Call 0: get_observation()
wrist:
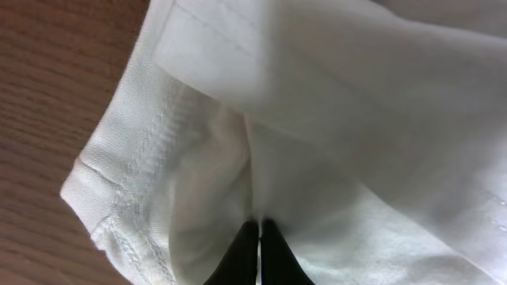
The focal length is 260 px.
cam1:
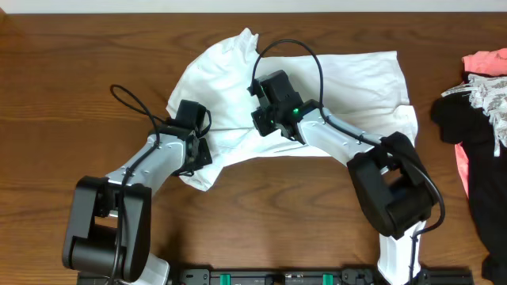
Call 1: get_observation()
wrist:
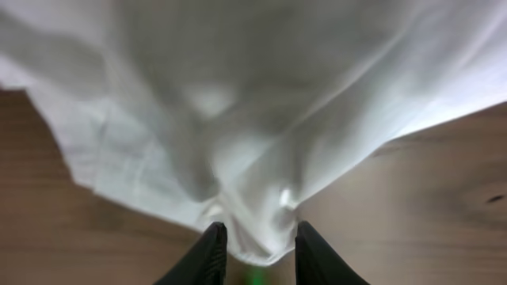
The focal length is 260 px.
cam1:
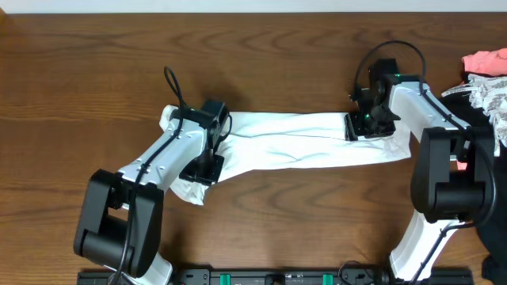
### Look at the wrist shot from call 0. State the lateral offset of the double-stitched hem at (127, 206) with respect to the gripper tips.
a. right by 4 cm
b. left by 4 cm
b. left by 4 cm

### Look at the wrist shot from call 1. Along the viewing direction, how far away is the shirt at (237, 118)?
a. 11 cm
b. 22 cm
a. 11 cm

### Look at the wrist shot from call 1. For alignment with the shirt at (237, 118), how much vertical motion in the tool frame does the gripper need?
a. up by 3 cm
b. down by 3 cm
a. up by 3 cm

